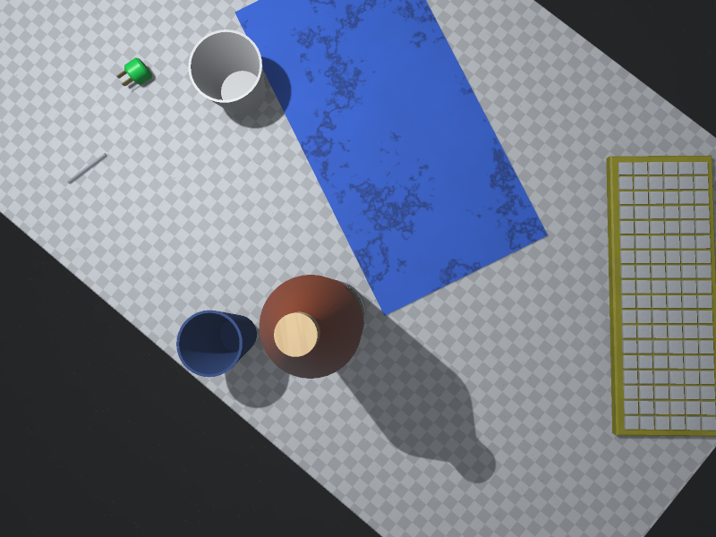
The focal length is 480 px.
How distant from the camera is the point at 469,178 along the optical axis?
0.64 meters

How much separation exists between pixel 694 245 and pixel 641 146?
0.14 m

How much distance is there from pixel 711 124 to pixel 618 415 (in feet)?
4.00

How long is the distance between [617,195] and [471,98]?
22.7cm

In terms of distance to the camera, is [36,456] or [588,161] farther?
[36,456]

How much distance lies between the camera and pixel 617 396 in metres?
0.61

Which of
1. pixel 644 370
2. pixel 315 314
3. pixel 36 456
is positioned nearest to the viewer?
pixel 315 314

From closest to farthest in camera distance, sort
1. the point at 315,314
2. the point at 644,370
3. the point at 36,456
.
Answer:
the point at 315,314 < the point at 644,370 < the point at 36,456

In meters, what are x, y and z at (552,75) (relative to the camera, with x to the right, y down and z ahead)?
(0.261, -0.259, 0.648)

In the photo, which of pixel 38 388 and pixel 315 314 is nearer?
pixel 315 314

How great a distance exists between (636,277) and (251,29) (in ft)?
1.99

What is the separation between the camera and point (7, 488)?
1.42 metres

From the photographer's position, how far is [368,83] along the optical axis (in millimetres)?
653

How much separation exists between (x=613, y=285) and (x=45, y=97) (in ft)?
2.64

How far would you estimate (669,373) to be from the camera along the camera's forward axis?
2.007 ft

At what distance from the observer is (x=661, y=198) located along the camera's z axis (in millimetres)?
619

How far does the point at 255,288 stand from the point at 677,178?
0.57m

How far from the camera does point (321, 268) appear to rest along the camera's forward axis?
646 mm

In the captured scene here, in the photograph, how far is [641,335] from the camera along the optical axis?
2.008 ft

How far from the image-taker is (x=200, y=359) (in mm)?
566

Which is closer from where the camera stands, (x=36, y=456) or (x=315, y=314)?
(x=315, y=314)

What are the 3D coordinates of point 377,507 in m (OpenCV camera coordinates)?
(0.025, 0.312, 0.629)

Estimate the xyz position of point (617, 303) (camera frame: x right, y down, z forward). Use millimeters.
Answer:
(331, 45, 618)
